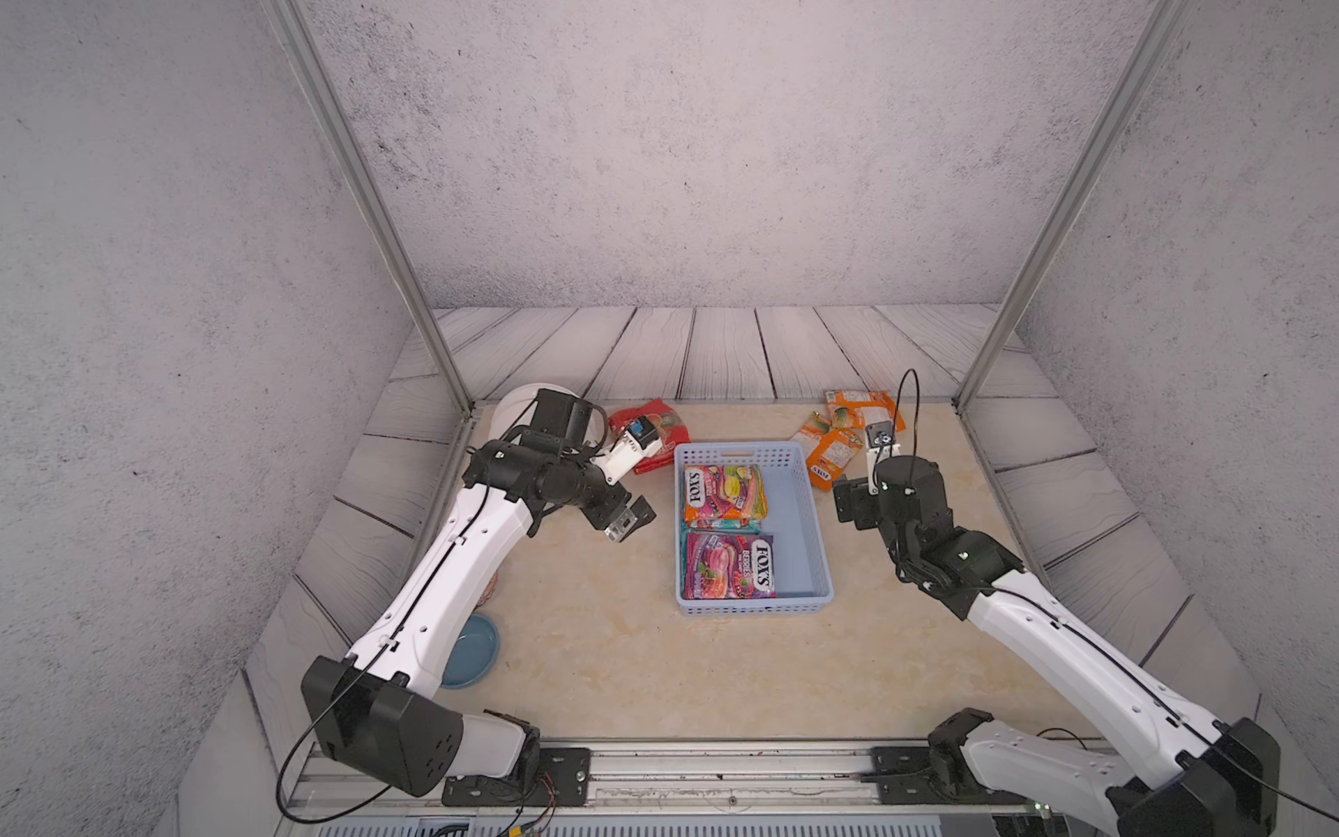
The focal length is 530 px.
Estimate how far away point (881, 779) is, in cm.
74.2
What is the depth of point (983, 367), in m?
1.161
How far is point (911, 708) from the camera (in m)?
0.811
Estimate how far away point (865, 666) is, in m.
0.853
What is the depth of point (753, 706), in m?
0.814
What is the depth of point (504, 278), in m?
1.031
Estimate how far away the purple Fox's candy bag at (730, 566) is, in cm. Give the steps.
Real span: about 11.3 cm
Opposite edges: (730, 533), (730, 599)
Span in pixels = 599 - 533 = 66 px
Depth = focal length * real span / span in pixels = 530 * 11.3 / 66 = 90.7 cm
